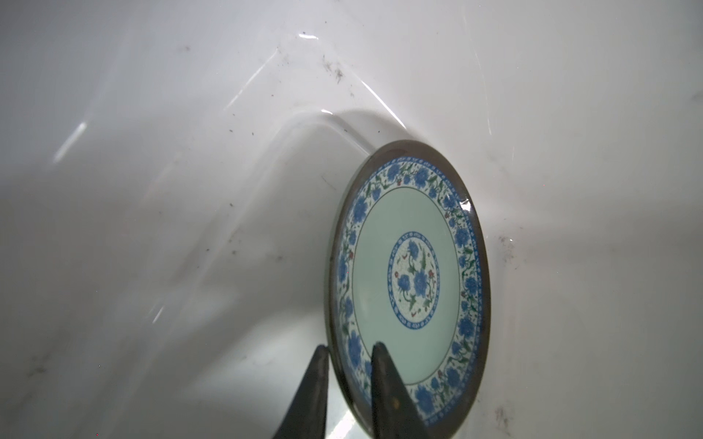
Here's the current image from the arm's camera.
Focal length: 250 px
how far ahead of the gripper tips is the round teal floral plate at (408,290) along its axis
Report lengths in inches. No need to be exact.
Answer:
2
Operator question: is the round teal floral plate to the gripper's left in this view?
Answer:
No.
